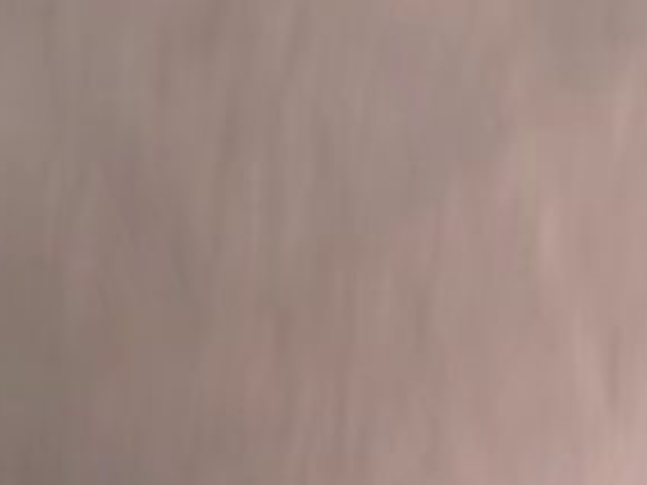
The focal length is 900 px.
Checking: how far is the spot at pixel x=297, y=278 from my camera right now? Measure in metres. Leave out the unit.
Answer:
0.792
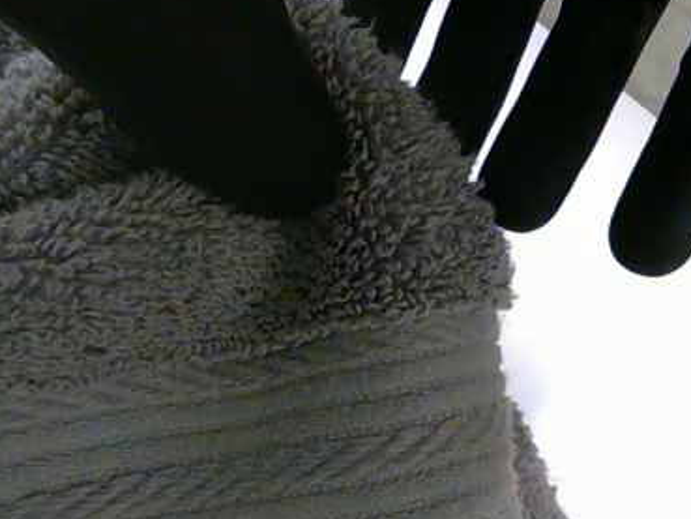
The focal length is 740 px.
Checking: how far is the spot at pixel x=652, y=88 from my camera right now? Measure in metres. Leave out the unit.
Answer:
0.621
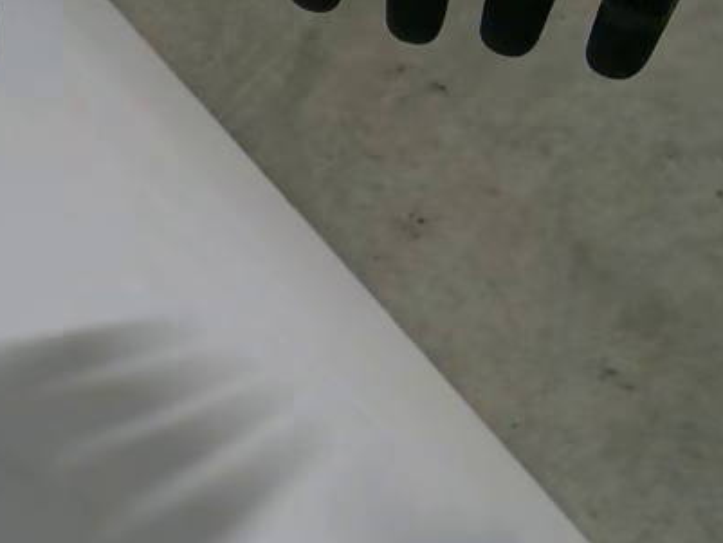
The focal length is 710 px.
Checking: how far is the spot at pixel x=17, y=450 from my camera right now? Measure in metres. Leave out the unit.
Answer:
0.179
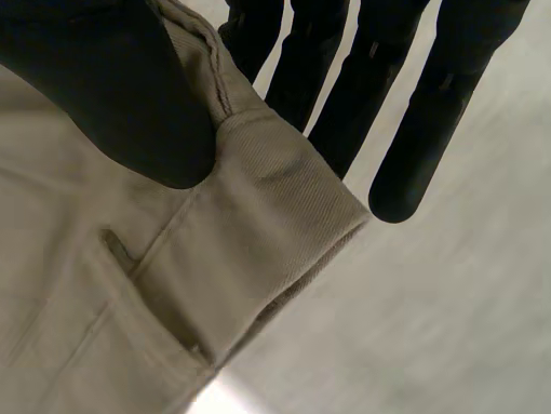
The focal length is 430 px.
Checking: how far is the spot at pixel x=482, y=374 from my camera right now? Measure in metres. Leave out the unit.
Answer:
0.559
